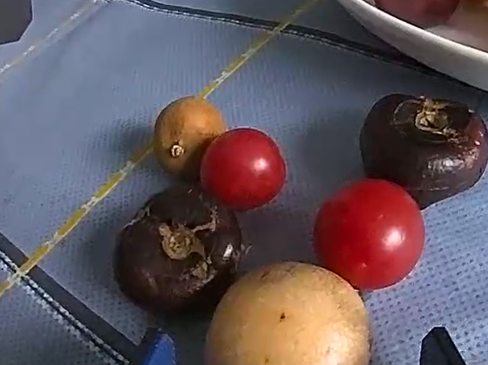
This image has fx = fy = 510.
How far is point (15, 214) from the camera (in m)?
0.189
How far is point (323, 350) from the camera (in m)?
0.112
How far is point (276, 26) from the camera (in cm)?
24.8
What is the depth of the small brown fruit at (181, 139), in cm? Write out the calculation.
True size ≈ 3.0 cm
Edges: (163, 170), (205, 99)
Size in the image = √((205 − 163)² + (170 − 99)²) = 82 px
Distance = focal length × true size / size in the image = 510 × 3.0 / 82 = 18.7 cm
